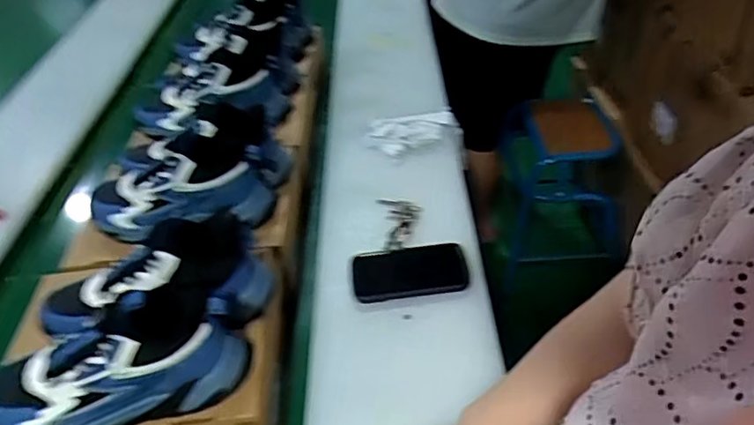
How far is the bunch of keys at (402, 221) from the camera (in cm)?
91.8
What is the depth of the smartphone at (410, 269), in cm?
82.5
